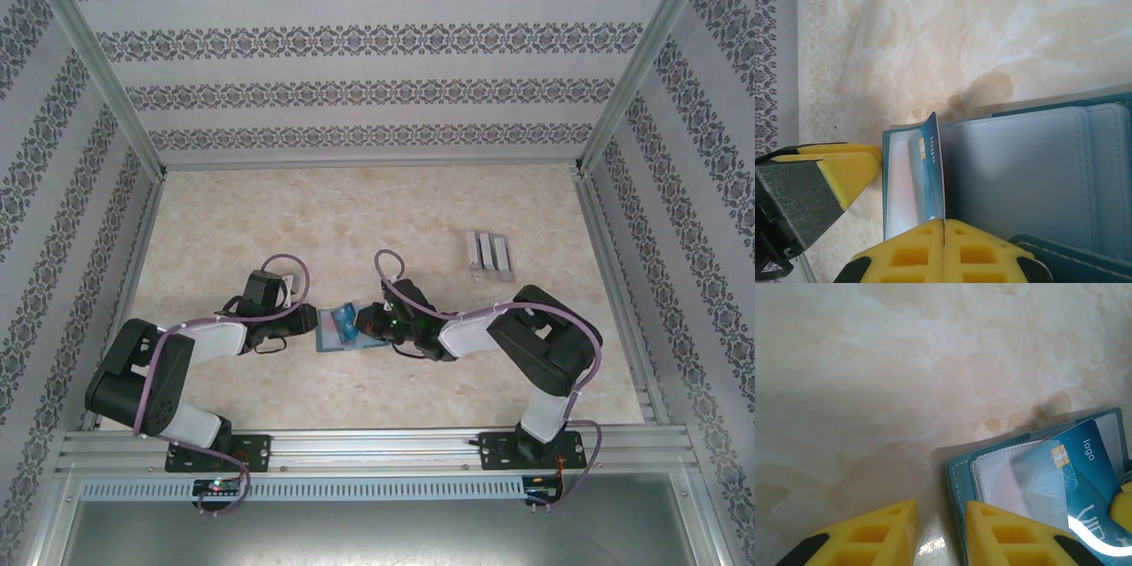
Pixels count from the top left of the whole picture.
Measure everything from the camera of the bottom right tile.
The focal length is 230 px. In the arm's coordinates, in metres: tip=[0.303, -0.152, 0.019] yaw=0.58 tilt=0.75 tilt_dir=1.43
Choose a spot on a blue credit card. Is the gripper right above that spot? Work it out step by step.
Blue credit card: pixel (1085, 474)
Going straight down, the gripper lands at: (933, 507)
Offset right in the image ≈ 0.080 m
Offset up in the image ≈ 0.011 m
Image right, in the arm's axes = (cos(yaw), sin(yaw)) = (cos(0.58), sin(0.58)) = (0.836, 0.548)
Image up, in the arm's axes = (-sin(yaw), cos(yaw)) = (-0.548, 0.836)
Move = offset right × image right + offset up × image up = 0.080 × (0.836, 0.548) + 0.011 × (-0.548, 0.836) = (0.061, 0.053) m
Goal = tip + move = (0.303, -0.152) + (0.061, 0.053) = (0.364, -0.099) m
Length of the move = √(0.061² + 0.053²) = 0.081 m
Lined up (within 0.02 m)? 0.081 ≥ 0.02, so no
